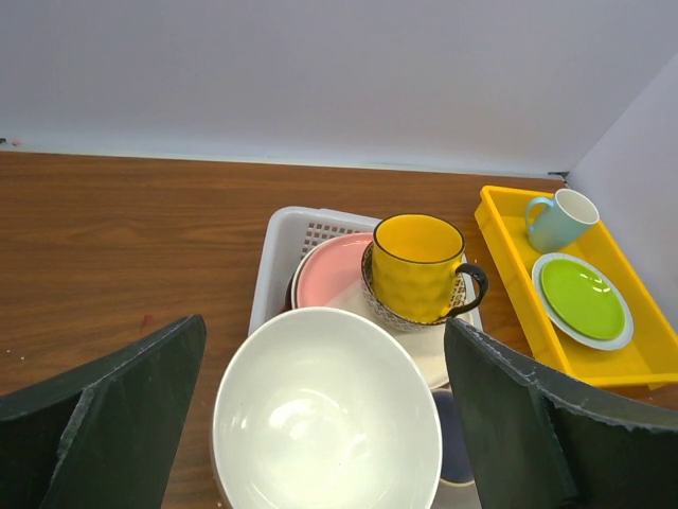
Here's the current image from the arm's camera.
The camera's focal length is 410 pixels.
(1) how far is the small patterned bowl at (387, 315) away from the gripper tips
Solution: 0.257 m
(2) How far do I shift left or right to line up with the yellow mug?
Solution: 0.074 m right
(3) What's the forward offset of the yellow mug from the fingertips along the tool axis?
Solution: 0.160 m
